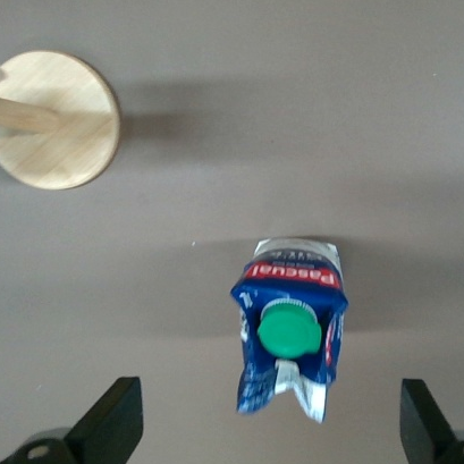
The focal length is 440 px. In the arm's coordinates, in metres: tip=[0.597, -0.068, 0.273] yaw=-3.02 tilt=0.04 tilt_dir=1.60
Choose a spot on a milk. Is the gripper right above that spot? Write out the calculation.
Milk: at (289, 325)
Going straight down, the gripper lands at: (280, 333)
Offset right in the image ≈ 0.005 m
Offset up in the image ≈ 0.004 m
Image right, in the arm's axes = (cos(yaw), sin(yaw)) = (cos(-3.02), sin(-3.02)) = (-0.993, -0.121)
Image up, in the arm's axes = (-sin(yaw), cos(yaw)) = (0.121, -0.993)
Move = offset right × image right + offset up × image up = 0.005 × (-0.993, -0.121) + 0.004 × (0.121, -0.993) = (-0.004, -0.005) m
Goal = tip + move = (0.597, -0.068) + (-0.004, -0.005) = (0.593, -0.073) m
Length of the move = √((-0.004)² + (-0.005)²) = 0.006 m
Lined up (within 0.02 m)? 0.006 < 0.02, so yes
